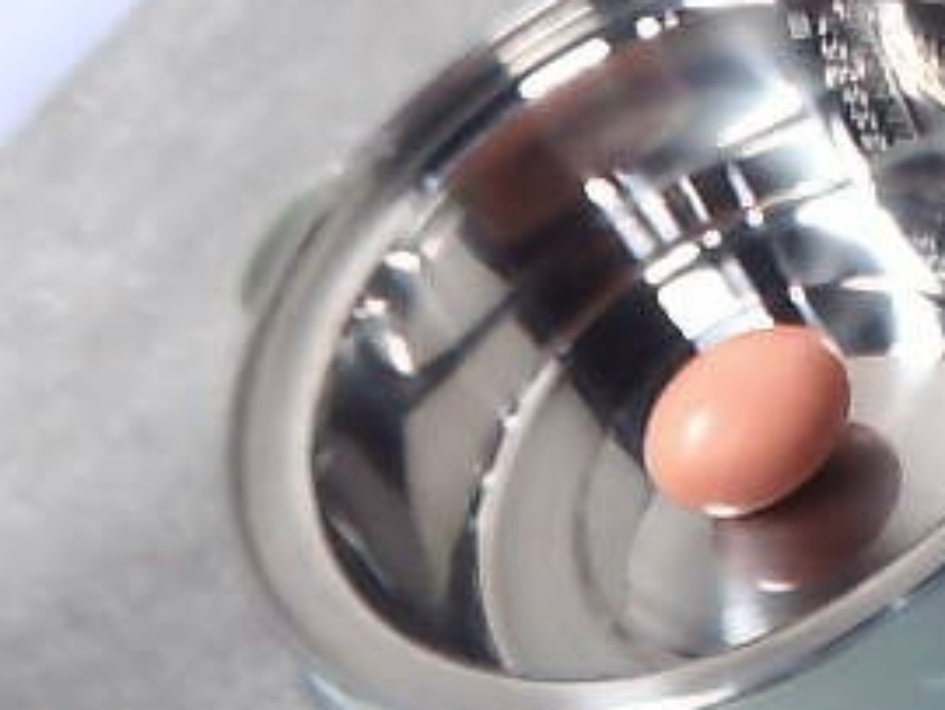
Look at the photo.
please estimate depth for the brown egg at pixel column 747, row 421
It's roughly 0.388 metres from the lens.

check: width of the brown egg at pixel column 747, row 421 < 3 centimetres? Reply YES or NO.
NO

